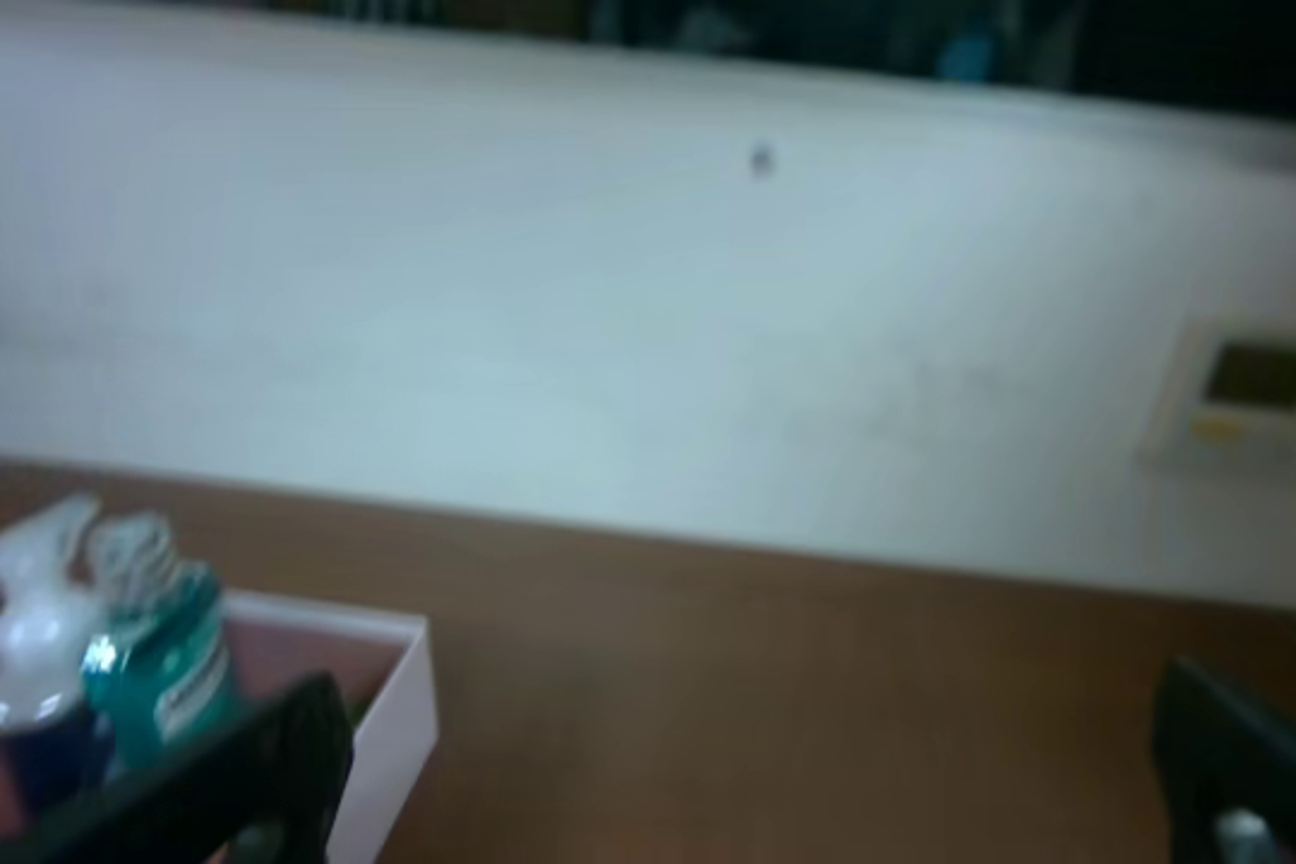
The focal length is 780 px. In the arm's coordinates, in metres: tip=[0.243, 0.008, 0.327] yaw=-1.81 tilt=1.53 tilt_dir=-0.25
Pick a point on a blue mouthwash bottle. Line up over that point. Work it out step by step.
Blue mouthwash bottle: pixel (162, 687)
Going straight down, the gripper lands: below the picture
Error right in the picture ≈ -0.251 m
Error up in the picture ≈ 0.209 m
Picture right, in the arm's axes = (cos(yaw), sin(yaw)) = (cos(-1.81), sin(-1.81)) = (-0.237, -0.972)
Picture up, in the arm's axes = (-sin(yaw), cos(yaw)) = (0.972, -0.237)
Move = error right × picture right + error up × picture up = -0.251 × (-0.237, -0.972) + 0.209 × (0.972, -0.237) = (0.263, 0.194) m
New position = tip + move = (0.243, 0.008) + (0.263, 0.194) = (0.506, 0.202) m
Length of the move = √(0.263² + 0.194²) = 0.327 m
Lined up already (within 0.02 m)? 0.327 ≥ 0.02, so no
